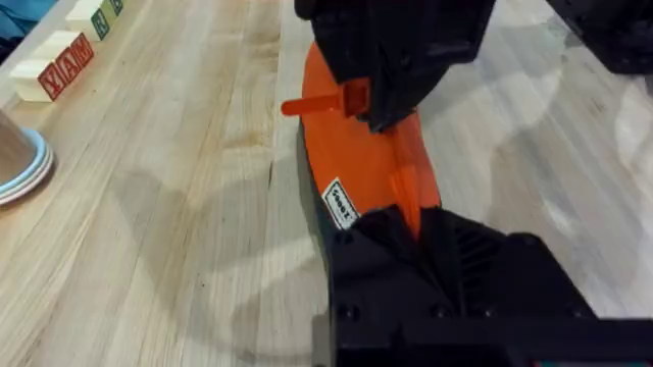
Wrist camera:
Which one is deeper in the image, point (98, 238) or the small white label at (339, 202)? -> I'd go with point (98, 238).
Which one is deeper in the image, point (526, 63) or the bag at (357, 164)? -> I'd go with point (526, 63).
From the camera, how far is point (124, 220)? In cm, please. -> It's roughly 29.0 centimetres from the lens.
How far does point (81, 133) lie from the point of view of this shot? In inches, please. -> About 13.9 inches from the camera.
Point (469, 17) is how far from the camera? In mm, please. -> Around 128 millimetres.
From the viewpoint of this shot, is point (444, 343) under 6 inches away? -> yes
